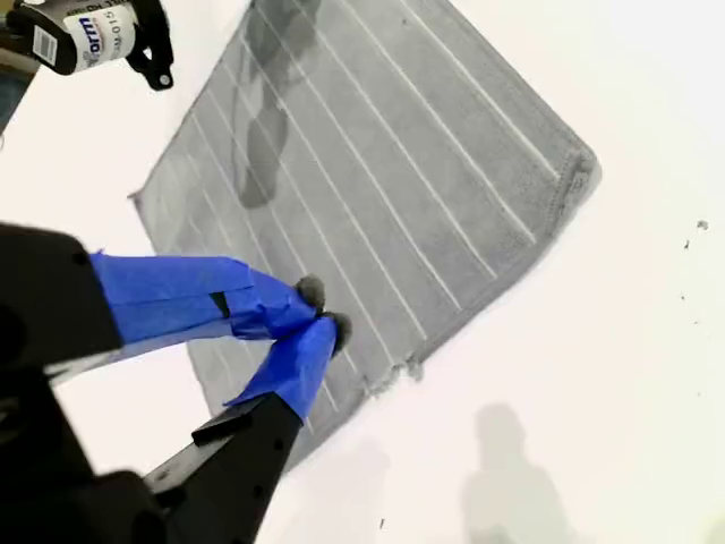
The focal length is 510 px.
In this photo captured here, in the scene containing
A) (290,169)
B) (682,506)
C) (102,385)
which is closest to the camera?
(682,506)

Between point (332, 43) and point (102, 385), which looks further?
point (102, 385)

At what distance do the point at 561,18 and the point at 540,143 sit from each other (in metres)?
0.056

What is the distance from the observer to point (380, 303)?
0.925 feet

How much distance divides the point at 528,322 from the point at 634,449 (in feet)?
0.205

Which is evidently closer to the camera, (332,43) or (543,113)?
(543,113)

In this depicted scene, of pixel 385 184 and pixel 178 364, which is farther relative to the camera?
pixel 178 364

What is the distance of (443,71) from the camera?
26.7 cm

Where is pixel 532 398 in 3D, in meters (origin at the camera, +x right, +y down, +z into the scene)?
(0.072, 0.055, 0.223)

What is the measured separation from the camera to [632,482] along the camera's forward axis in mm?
196

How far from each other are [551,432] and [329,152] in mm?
201

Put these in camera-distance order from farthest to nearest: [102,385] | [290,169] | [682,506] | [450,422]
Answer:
1. [102,385]
2. [290,169]
3. [450,422]
4. [682,506]

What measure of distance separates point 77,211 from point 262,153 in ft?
1.010

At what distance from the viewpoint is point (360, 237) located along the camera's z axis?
0.295m

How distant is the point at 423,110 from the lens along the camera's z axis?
273 mm

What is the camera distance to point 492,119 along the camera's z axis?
245 mm

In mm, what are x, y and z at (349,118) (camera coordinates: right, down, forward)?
(-10, -92, 309)

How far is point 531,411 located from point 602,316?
0.168 ft

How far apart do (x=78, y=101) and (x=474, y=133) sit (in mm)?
523

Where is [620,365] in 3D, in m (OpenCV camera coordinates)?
(0.099, 0.037, 0.201)

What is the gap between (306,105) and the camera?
1.098 ft

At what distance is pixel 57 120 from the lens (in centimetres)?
62.9

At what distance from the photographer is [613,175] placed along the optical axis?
0.207 meters
